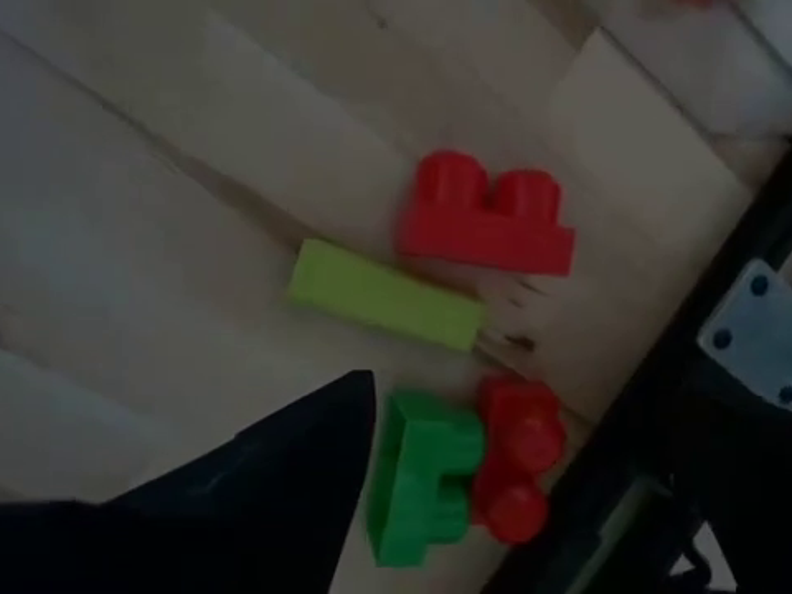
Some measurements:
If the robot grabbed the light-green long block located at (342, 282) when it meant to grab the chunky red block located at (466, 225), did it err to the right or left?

Left.

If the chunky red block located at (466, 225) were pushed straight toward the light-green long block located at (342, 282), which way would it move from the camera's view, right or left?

Left.

